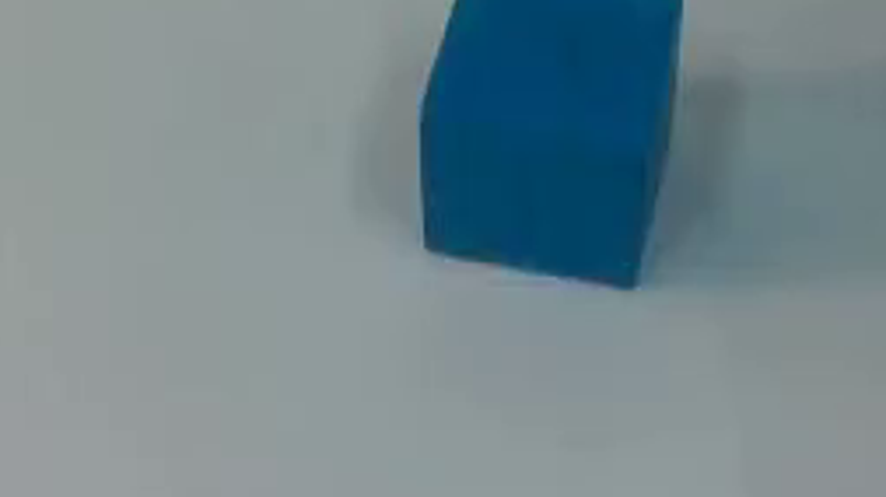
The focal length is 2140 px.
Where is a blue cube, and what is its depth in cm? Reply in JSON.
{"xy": [551, 120], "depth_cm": 44.7}
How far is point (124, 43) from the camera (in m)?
0.524
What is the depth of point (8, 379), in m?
0.462
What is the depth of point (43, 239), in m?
0.486
